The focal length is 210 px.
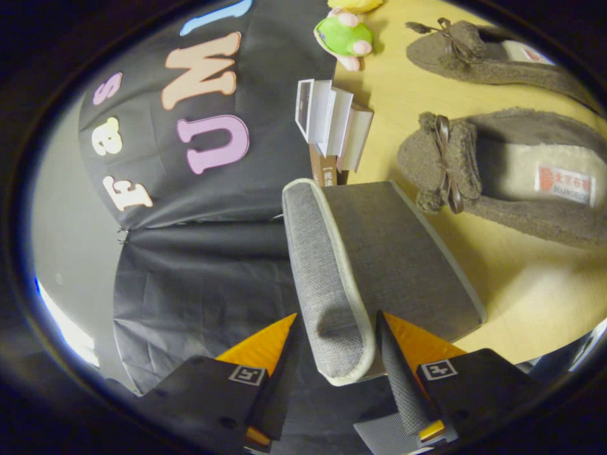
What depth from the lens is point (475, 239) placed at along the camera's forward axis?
0.160 metres

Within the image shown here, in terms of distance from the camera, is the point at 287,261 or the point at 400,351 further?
the point at 287,261

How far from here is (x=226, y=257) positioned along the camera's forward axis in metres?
0.968

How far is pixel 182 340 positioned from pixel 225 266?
1.520 feet

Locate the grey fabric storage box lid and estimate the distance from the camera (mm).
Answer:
[398, 253], 189 mm

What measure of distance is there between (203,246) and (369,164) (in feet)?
3.121

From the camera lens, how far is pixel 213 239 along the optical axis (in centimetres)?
104.3

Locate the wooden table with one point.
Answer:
(537, 297)

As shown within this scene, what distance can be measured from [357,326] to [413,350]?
0.047 metres

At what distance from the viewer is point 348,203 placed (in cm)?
24.9

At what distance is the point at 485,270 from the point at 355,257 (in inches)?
5.60

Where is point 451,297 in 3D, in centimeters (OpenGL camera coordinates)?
(13.5, -7.6, -14.7)

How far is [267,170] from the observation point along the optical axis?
0.998 metres

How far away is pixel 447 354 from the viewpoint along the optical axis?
6.2 centimetres

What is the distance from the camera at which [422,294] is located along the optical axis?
15.3 centimetres

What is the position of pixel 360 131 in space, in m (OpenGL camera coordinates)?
(0.107, 0.225, -0.368)

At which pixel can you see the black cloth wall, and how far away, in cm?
(208, 278), 87.5 cm

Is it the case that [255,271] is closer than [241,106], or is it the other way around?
[241,106]

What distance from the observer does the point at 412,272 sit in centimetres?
17.1

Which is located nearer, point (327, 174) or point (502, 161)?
point (502, 161)
